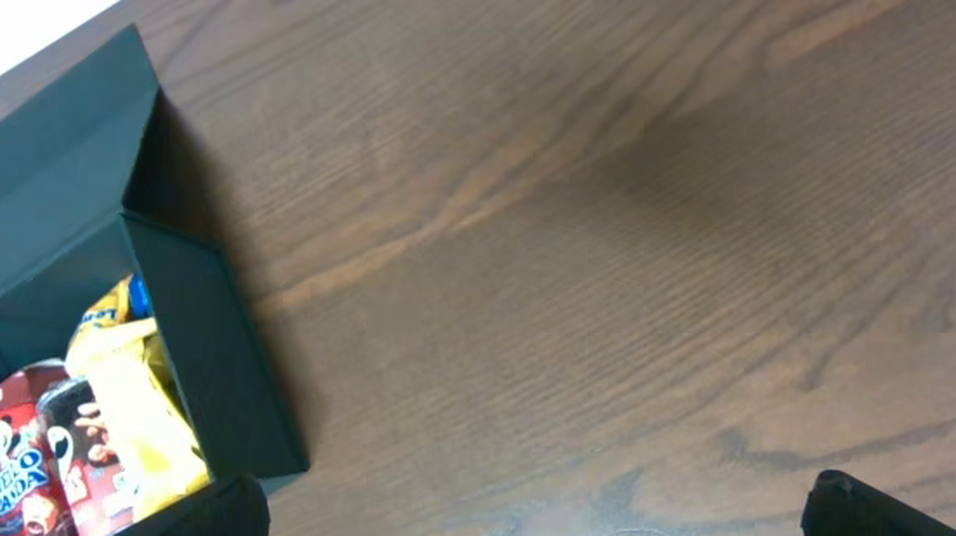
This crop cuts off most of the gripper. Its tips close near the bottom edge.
What left-right shift would put the TCP in line with the yellow snack pack seen at column 118, row 356, in centimetres? Reply in plain English.
Answer: Looks like 23.6 cm left.
What's the range from the camera to the yellow snack pack seen at column 118, row 356, in centimetres? Reply in plain English.
Answer: Close to 32.0 cm.
